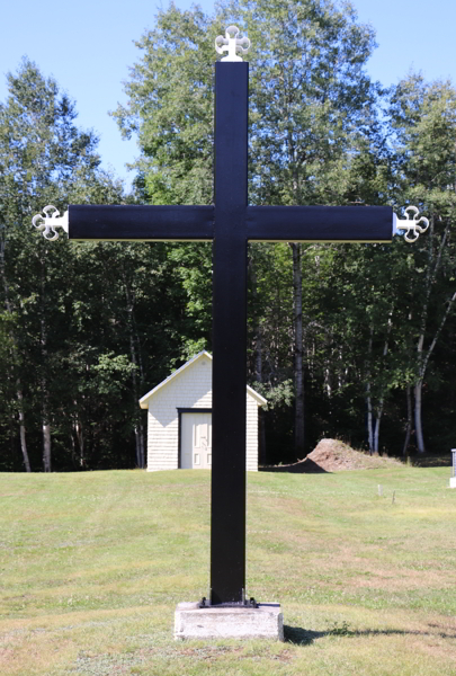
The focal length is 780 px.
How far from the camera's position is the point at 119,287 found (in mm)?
34812

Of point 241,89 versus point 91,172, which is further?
point 91,172

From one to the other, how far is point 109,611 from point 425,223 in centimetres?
504

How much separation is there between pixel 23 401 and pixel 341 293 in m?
14.8

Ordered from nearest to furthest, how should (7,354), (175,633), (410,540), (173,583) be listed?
(175,633), (173,583), (410,540), (7,354)

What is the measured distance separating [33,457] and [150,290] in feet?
31.9

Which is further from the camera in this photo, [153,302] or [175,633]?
[153,302]

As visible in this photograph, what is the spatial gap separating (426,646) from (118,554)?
7.23m

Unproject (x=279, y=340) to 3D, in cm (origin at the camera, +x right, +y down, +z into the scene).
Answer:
(274, 15, 4119)

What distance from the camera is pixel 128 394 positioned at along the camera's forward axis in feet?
115

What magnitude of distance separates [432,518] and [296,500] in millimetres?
3910

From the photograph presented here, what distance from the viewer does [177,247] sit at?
34594 mm

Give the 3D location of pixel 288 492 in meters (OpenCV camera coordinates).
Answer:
(1.59, 4.05, 20.34)

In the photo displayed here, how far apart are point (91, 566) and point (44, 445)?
2305cm

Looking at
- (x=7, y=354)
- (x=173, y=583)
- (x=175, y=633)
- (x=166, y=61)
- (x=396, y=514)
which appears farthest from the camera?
(x=166, y=61)

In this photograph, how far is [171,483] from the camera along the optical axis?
21438mm

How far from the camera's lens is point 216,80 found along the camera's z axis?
5.83 m

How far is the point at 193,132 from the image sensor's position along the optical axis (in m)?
32.1

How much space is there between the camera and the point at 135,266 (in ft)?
115

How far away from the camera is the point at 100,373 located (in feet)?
108

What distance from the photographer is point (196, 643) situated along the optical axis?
5.41 m

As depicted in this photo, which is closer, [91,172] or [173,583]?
[173,583]

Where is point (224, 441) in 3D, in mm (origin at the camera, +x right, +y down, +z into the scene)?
(-24, 745, 5621)
